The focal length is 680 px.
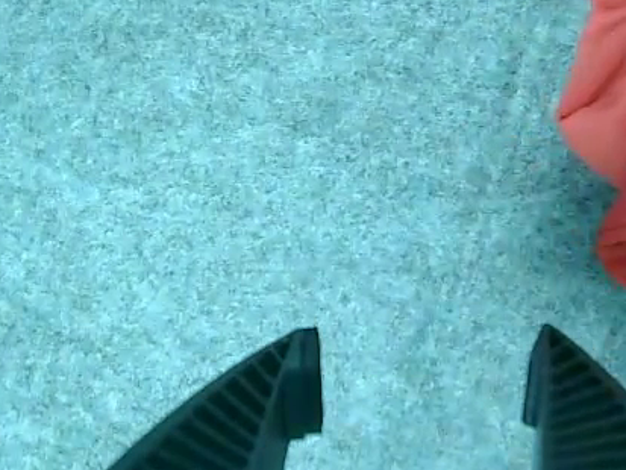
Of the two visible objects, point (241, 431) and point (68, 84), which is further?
point (68, 84)

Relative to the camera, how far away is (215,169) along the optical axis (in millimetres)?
244

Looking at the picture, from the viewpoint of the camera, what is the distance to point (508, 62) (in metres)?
0.218

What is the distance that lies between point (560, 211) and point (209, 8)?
0.139 meters

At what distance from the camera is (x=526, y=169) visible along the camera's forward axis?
0.711ft

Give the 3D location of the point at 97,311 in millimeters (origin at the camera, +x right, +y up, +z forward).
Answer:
(-78, -28, 256)

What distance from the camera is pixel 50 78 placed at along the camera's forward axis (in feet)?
0.854

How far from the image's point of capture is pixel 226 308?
243 mm

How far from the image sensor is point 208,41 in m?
0.245

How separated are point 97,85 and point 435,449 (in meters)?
0.175

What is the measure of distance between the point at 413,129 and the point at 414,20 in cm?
3.6

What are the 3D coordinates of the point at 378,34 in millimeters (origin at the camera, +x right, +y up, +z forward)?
(22, 68, 229)

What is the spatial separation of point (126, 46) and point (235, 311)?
0.104 metres

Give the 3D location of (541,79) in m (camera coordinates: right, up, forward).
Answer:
(0.074, 0.050, 0.216)

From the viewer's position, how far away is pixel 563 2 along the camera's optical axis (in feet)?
0.701

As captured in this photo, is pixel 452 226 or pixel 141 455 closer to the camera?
pixel 141 455

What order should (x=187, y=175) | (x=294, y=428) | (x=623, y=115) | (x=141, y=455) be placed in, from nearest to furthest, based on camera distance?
(x=141, y=455) < (x=294, y=428) < (x=623, y=115) < (x=187, y=175)

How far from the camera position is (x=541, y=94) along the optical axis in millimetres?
216

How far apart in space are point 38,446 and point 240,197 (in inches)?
4.73

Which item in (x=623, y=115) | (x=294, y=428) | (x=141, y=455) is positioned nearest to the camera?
(x=141, y=455)

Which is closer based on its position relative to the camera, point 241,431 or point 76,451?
point 241,431

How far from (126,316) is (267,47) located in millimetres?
108

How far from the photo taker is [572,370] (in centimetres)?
11.2
